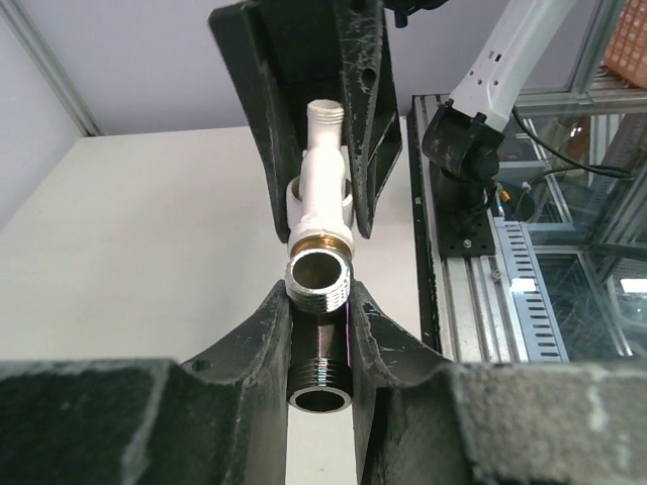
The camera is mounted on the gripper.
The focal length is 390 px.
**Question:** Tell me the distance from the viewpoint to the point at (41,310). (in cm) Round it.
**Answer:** 54 cm.

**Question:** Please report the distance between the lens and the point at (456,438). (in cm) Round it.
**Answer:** 4 cm.

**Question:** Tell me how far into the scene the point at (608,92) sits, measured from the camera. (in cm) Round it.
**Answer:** 71 cm.

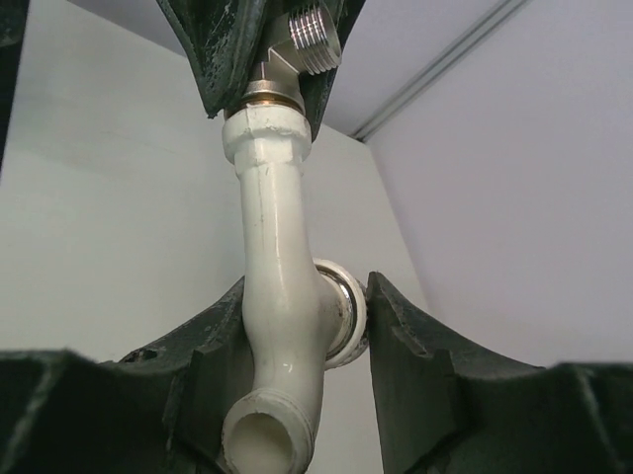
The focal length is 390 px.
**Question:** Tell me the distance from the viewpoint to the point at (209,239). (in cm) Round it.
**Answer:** 50 cm.

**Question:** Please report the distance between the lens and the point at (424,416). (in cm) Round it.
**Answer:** 7 cm.

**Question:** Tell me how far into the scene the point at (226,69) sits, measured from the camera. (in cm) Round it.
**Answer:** 11 cm.

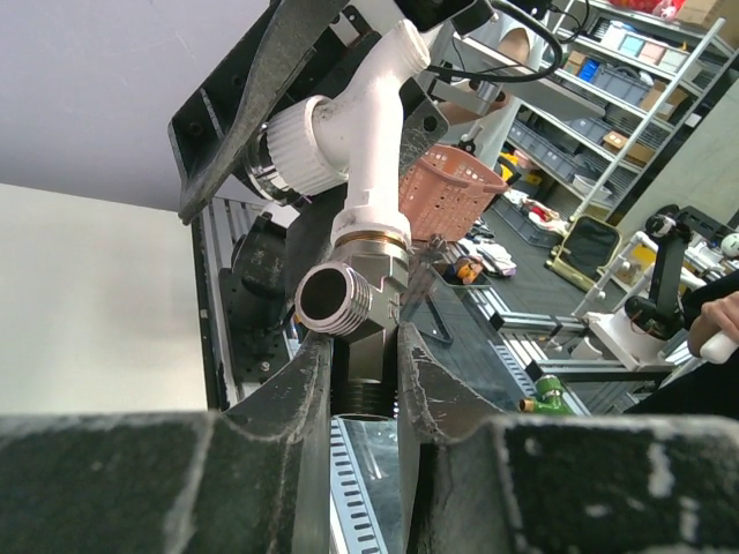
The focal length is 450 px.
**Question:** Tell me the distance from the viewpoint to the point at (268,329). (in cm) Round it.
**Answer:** 57 cm.

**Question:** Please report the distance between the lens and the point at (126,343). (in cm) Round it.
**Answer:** 49 cm.

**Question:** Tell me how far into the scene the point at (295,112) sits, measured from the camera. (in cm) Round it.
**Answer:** 18 cm.

